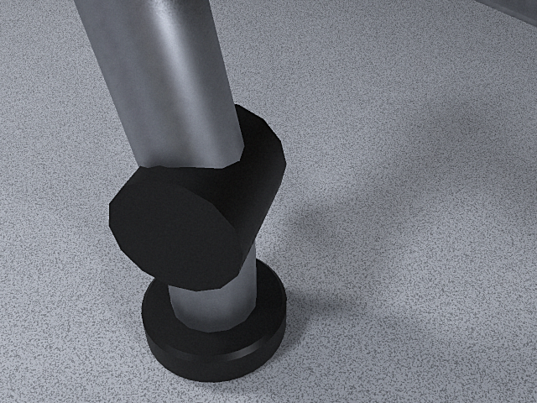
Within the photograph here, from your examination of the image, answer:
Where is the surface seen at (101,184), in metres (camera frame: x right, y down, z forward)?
(-0.204, -0.021, 0.643)

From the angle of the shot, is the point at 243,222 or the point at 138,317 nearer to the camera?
the point at 243,222

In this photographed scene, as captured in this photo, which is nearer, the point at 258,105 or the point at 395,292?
the point at 395,292

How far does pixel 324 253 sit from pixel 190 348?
19.0 centimetres

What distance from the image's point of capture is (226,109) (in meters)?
0.331

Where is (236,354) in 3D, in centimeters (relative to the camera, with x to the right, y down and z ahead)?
(-2.5, 12.1, 41.5)

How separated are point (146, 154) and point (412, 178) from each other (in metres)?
0.410

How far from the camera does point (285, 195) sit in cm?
62.6

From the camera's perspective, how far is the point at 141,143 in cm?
32.6

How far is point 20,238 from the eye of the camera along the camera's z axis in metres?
0.568

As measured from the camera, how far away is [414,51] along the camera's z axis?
0.949m

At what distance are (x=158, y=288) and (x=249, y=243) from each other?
154 mm

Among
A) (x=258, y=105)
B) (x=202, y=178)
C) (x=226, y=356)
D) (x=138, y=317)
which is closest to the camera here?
(x=202, y=178)

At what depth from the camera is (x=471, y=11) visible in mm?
1110

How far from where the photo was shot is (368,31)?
1.024m

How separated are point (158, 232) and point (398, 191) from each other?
0.367 m

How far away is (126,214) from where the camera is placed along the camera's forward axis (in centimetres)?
34.5

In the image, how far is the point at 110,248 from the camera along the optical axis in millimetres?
555

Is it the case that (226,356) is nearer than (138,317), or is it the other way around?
(226,356)

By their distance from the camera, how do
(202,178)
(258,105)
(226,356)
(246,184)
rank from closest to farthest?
(202,178) < (246,184) < (226,356) < (258,105)

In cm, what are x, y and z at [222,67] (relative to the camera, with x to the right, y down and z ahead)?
(-2.8, -8.3, 32.6)

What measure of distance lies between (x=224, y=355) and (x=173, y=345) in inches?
1.66

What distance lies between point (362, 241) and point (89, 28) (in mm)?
365
